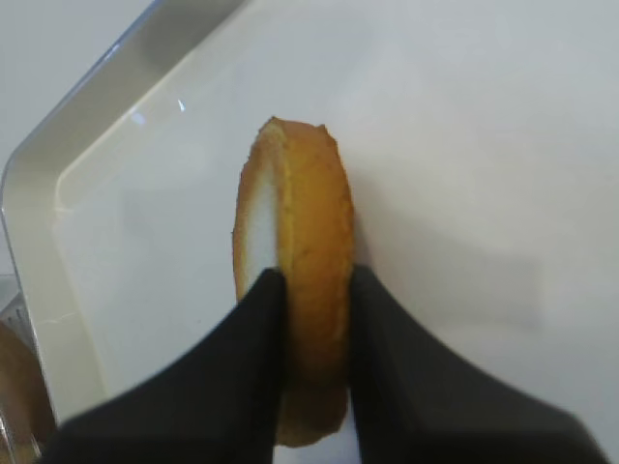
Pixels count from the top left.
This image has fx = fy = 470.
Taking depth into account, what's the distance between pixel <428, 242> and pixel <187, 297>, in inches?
4.6 in
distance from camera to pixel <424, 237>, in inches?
6.4 in
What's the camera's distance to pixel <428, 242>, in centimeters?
16.2 cm
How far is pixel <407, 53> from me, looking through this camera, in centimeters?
16.5 cm
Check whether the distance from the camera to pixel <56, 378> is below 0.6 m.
Yes
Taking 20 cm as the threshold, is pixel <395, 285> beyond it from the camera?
No
